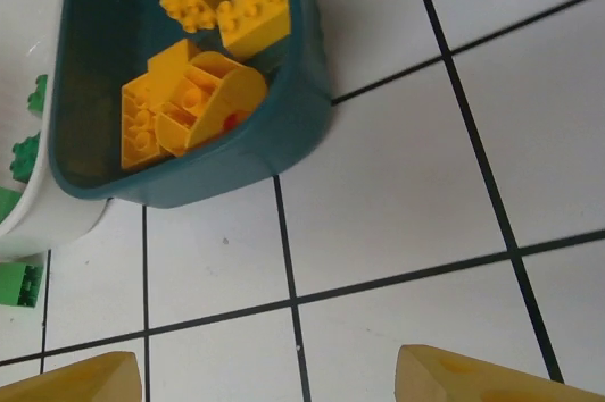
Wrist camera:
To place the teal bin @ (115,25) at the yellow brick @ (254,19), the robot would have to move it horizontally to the right in the image.
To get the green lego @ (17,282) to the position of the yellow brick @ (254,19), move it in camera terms 17.4 cm to the right, 16.4 cm up and 6.7 cm back.
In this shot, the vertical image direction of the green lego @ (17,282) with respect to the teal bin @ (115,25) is down.
